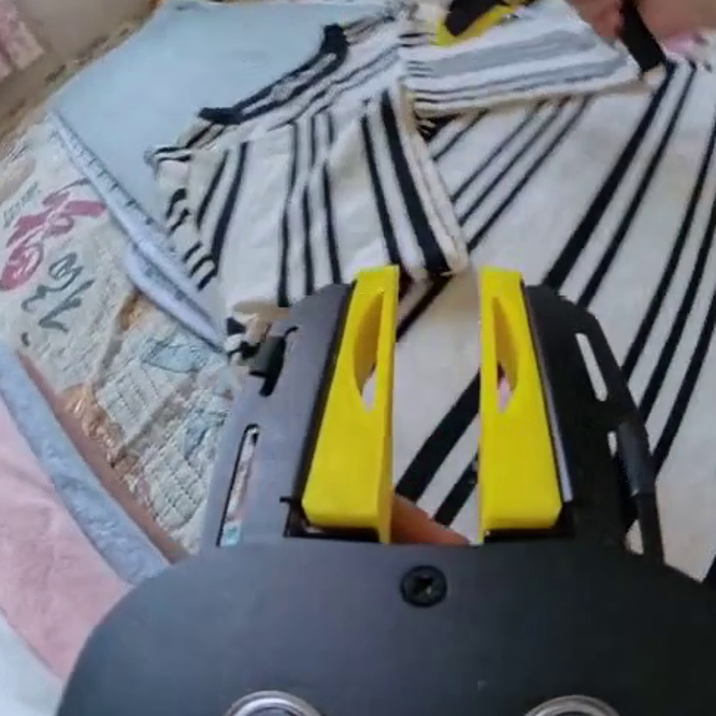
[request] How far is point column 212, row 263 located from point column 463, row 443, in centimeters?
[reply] 25.2 cm
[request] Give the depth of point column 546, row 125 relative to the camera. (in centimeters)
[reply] 30.6 cm
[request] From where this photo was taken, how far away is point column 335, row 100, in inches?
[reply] 15.8 in
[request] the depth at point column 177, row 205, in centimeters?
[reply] 38.9 cm
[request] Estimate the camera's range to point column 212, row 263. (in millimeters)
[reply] 344 mm
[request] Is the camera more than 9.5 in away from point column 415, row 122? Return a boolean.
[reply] True
